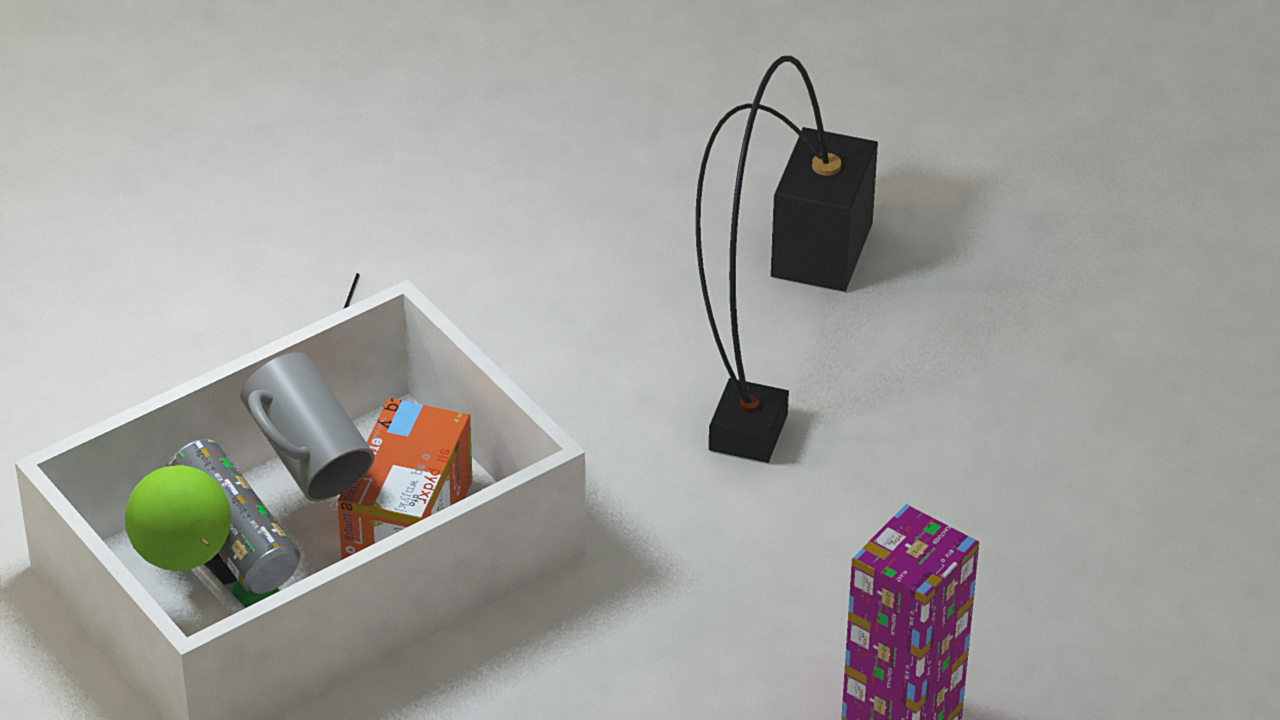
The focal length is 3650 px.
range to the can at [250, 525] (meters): 2.92
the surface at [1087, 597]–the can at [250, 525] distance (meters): 0.69
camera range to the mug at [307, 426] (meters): 2.93
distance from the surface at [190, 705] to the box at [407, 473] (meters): 0.28
